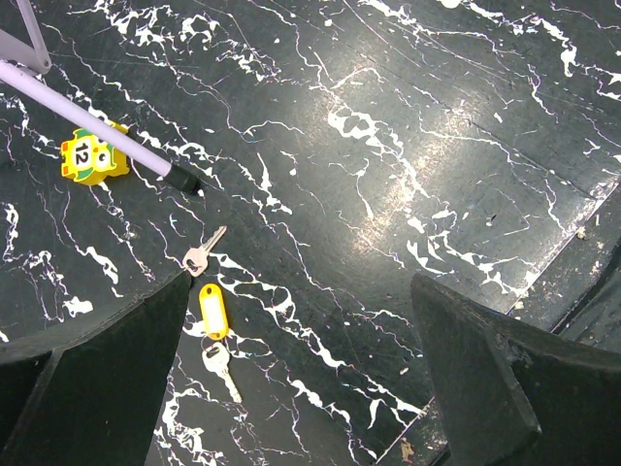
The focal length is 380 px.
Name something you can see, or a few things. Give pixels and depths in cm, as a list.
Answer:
- yellow block (92, 156): 37.3 cm

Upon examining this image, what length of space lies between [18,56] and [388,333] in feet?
1.401

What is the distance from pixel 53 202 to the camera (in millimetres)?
405

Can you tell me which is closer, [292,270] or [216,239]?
[292,270]

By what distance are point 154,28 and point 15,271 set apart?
11.87 inches

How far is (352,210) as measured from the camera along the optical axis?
0.308 meters

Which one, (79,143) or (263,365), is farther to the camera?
(79,143)

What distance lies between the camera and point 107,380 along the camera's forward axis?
9.2cm

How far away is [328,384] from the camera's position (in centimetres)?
29.8

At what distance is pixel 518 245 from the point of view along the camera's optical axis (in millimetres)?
269

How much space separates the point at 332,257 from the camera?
308 millimetres

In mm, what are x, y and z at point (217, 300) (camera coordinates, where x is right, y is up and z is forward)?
(-74, -56, 330)

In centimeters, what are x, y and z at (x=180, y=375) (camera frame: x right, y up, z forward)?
(-10.9, -12.4, 33.7)

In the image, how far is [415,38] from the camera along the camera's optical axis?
30.8cm

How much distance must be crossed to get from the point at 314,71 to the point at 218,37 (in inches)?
4.33

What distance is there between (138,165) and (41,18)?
0.247 metres

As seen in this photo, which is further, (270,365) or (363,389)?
(270,365)

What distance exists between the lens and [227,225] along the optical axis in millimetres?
340
